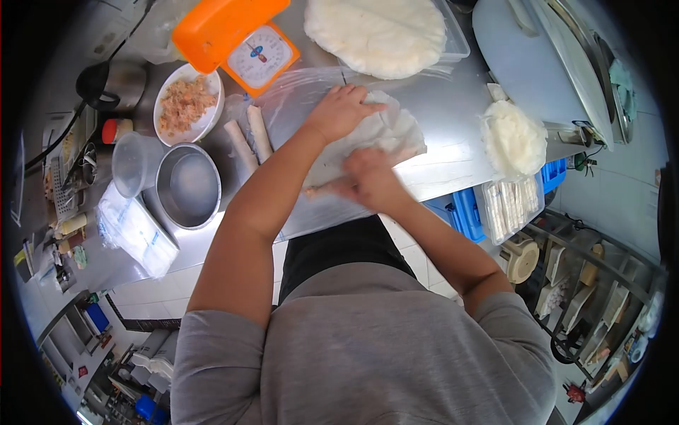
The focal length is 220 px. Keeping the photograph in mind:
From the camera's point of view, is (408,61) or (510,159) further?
(510,159)

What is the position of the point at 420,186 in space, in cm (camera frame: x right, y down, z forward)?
(16.3, -6.5, 43.3)

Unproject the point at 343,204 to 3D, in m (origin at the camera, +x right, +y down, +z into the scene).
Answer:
(0.002, -0.028, 0.447)

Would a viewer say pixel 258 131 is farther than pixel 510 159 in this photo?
No

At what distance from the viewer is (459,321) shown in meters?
0.18

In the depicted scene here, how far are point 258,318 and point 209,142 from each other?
0.36 m

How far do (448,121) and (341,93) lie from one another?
243 mm

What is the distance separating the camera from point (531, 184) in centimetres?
62.3

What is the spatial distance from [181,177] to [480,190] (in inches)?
33.40

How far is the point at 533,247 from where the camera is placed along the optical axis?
1.00 m

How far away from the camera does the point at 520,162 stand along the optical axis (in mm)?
416

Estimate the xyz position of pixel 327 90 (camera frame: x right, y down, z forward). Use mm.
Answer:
(-30, -244, 365)

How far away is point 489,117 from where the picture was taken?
1.275 feet

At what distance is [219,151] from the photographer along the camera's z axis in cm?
37.4

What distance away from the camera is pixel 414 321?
18.8cm

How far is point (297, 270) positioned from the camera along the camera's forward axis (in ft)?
1.37

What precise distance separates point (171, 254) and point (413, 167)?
2.030 feet

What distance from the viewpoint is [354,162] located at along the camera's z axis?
0.36 m

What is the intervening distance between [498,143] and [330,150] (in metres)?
0.40

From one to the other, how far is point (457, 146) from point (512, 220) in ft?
1.56
